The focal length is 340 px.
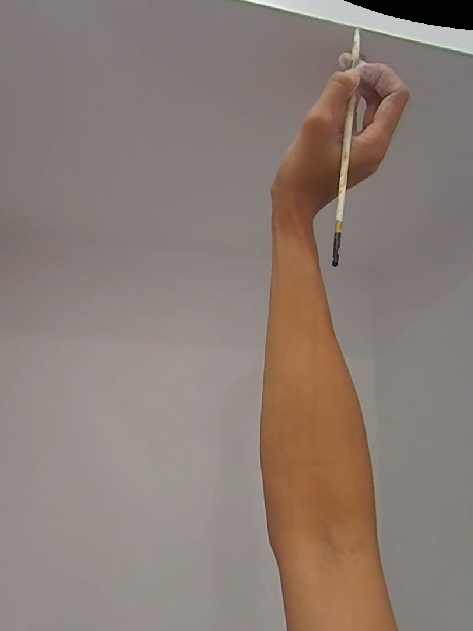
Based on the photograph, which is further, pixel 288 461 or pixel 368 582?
pixel 288 461

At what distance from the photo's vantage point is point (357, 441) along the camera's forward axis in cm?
23.9

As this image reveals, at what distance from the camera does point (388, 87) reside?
0.858 feet

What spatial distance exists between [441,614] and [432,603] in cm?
1.9

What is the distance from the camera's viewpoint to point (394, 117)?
26.5 cm

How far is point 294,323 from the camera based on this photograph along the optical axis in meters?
0.267

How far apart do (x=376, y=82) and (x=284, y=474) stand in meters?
0.309

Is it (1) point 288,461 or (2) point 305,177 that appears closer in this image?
(1) point 288,461

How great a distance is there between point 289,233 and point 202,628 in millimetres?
649

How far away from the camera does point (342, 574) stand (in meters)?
0.198

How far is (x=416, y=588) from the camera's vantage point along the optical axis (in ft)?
1.774

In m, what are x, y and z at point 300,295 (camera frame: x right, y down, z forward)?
(0.052, -0.016, 0.272)

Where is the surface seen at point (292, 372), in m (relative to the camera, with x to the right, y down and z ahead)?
(0.042, 0.043, 0.256)

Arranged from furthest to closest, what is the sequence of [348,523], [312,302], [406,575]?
[406,575]
[312,302]
[348,523]

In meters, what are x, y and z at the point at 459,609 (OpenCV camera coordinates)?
(0.327, 0.430, 0.494)

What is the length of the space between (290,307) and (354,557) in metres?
0.169

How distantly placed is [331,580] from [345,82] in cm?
33.9

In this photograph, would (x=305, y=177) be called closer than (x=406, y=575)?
Yes

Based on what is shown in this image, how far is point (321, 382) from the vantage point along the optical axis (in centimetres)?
25.0

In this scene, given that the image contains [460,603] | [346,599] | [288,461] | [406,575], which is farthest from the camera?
[406,575]

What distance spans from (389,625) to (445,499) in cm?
43.7

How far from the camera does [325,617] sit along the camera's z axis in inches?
7.27

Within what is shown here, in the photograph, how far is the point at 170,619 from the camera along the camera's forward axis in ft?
1.878
